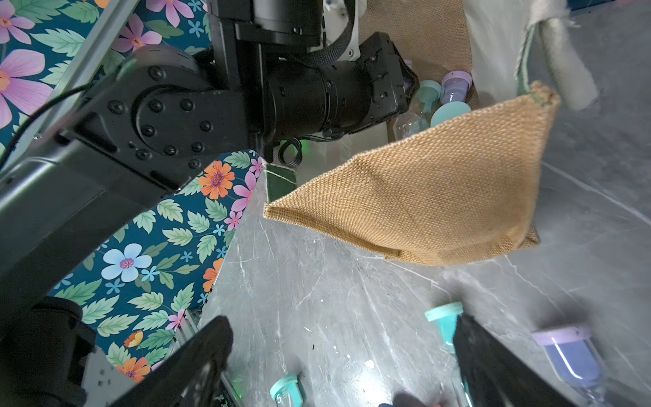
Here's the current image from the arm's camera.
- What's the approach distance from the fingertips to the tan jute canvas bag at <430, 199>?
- 9.4cm
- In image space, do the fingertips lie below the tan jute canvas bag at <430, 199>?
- Yes
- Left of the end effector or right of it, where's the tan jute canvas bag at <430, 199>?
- Right
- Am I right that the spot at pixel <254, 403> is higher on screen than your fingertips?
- No
